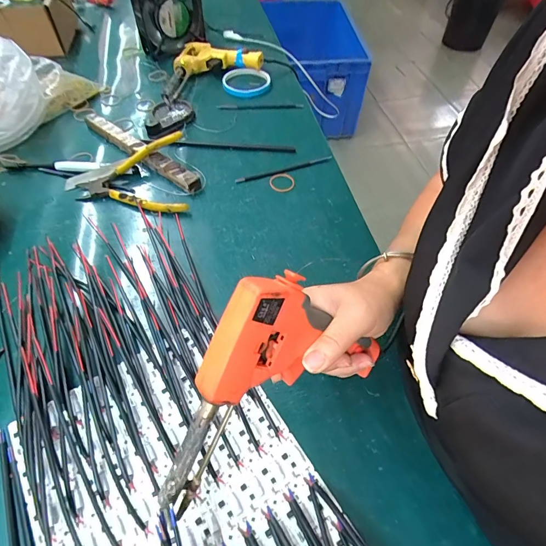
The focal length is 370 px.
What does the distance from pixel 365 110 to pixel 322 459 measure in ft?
6.969

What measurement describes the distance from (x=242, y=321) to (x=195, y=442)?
8.9 centimetres

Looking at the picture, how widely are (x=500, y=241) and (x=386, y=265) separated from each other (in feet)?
0.433

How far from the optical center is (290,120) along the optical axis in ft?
1.914

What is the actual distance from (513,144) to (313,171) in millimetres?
331

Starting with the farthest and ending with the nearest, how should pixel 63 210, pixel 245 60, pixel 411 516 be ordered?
1. pixel 245 60
2. pixel 63 210
3. pixel 411 516

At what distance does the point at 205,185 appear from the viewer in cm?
49.7

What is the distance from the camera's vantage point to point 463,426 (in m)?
0.199

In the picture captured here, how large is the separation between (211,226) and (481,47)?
2667 millimetres

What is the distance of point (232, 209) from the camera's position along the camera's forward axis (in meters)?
0.473

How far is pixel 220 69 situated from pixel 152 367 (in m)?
0.559

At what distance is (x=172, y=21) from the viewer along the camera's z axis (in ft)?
2.279

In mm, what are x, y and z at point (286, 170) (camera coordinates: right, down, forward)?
(19, -145, 517)

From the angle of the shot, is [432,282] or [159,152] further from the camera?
[159,152]

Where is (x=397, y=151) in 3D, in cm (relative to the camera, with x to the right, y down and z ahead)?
(60.5, -59.4, 178.3)

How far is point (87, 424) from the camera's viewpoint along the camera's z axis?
0.314 metres

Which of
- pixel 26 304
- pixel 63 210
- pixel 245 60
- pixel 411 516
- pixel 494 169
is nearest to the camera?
pixel 494 169

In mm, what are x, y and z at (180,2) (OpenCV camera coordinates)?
(-174, -510, 690)

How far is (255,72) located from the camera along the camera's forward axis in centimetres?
67.2

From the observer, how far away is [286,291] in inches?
9.35

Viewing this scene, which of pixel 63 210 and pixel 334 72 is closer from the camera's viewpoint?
pixel 63 210

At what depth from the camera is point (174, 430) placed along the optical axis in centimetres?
31.4

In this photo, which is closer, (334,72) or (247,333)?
(247,333)
